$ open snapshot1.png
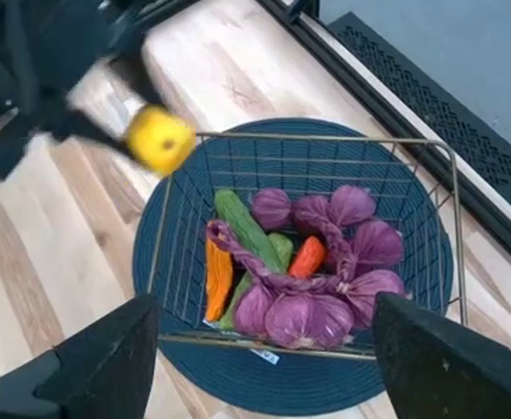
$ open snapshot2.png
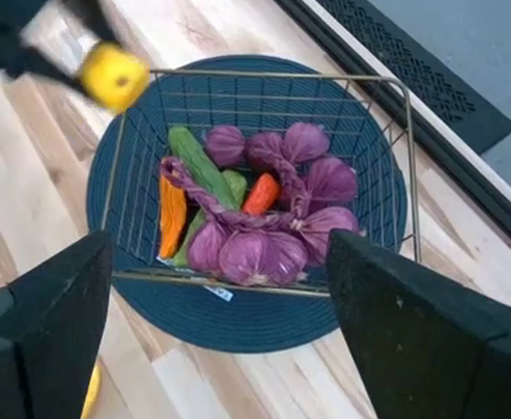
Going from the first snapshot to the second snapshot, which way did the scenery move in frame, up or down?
up
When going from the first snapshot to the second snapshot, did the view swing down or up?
down
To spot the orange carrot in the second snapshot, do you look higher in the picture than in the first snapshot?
yes
